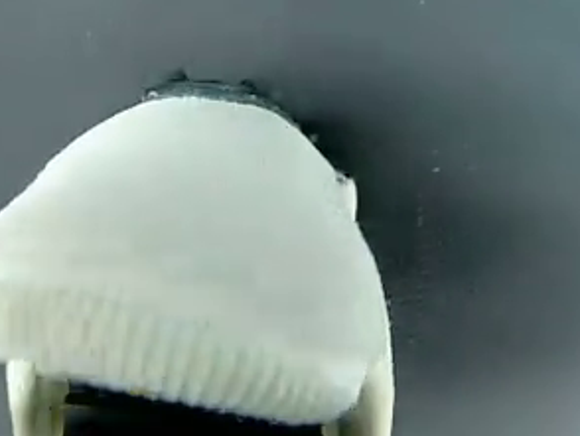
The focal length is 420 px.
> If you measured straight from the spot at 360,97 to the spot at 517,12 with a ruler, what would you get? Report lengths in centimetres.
Approx. 9.0 cm.
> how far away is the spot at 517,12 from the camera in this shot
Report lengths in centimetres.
Approx. 14.9 cm.
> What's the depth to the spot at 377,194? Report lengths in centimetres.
Approx. 14.9 cm.
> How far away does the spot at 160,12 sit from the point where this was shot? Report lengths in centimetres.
Approx. 13.0 cm.
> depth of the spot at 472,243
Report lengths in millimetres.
Approx. 158 mm.
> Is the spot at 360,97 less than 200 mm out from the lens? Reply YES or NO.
YES.
